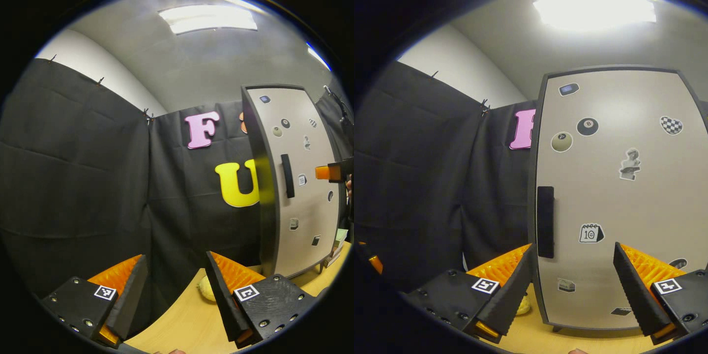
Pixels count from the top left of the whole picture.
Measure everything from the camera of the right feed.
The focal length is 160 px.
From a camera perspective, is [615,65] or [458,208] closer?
[615,65]

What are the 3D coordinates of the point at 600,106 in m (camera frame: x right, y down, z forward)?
(0.134, -0.172, 0.275)

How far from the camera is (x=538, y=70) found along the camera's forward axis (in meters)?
1.746

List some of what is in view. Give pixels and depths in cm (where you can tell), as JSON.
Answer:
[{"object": "dark handle", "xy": [545, 221], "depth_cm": 26.0}, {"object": "wooden table", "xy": [536, 339]}, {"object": "cabinet door", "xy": [627, 197], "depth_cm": 22.4}]

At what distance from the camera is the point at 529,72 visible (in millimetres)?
1790

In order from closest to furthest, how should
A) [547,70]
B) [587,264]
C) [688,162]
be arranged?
[688,162] < [587,264] < [547,70]

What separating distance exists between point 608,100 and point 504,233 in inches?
33.08

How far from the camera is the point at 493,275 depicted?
0.091 meters

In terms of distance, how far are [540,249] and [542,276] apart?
10.3 cm

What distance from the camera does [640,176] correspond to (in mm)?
217

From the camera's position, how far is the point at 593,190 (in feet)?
0.846

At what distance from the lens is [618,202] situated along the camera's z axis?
0.231m

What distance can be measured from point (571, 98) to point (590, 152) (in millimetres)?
161

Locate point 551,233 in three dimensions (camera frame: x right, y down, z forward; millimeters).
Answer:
(31, 111, 251)

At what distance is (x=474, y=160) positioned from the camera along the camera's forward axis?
1.011m

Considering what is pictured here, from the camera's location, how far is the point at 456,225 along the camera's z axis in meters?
0.867

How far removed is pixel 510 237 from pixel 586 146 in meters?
0.728
